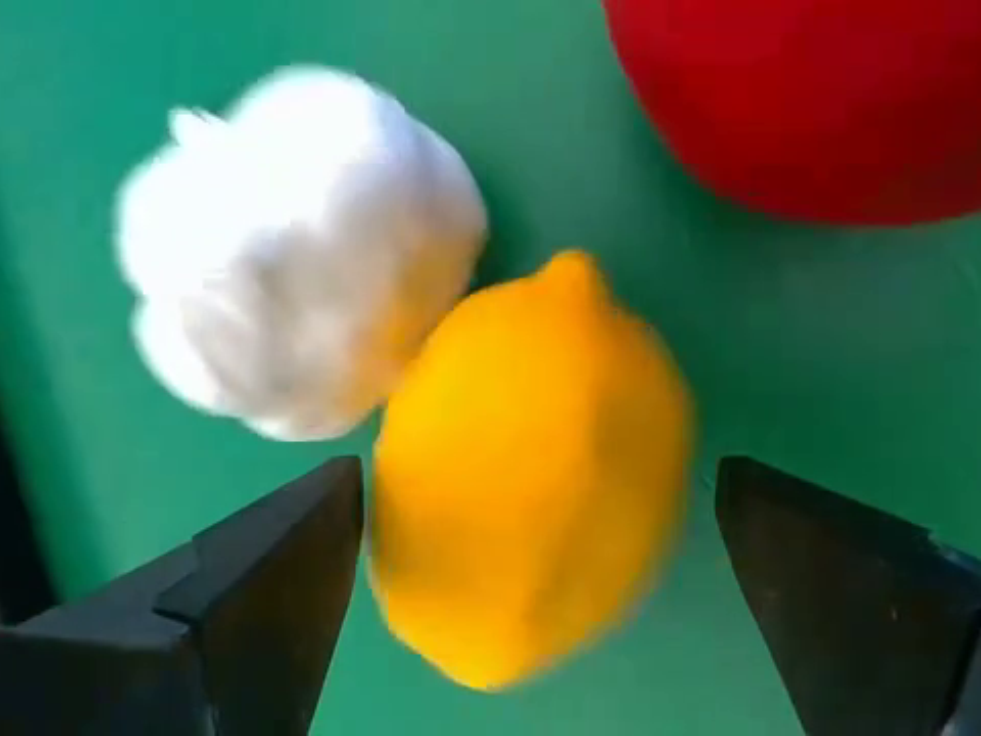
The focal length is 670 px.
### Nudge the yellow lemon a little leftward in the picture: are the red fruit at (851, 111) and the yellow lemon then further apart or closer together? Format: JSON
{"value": "further apart"}

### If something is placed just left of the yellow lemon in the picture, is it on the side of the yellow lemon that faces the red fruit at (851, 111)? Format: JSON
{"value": "no"}

